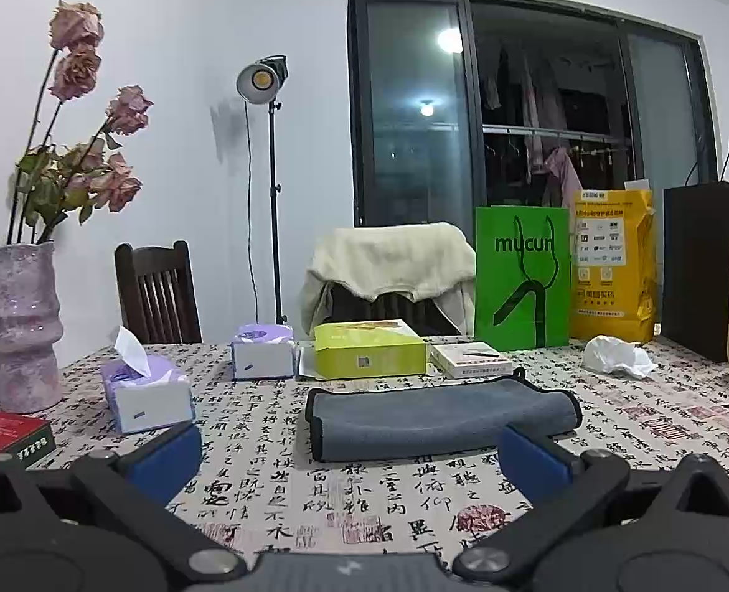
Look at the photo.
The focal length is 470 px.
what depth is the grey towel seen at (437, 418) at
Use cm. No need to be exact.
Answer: about 46 cm
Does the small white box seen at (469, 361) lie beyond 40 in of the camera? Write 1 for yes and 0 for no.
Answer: 0
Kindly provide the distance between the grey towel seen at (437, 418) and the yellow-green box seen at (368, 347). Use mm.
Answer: about 241 mm
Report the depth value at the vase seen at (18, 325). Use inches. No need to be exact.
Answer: about 19 in
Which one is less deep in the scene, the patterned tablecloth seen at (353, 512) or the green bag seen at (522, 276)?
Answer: the patterned tablecloth
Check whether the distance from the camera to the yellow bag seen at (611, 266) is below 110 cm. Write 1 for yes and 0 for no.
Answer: 1
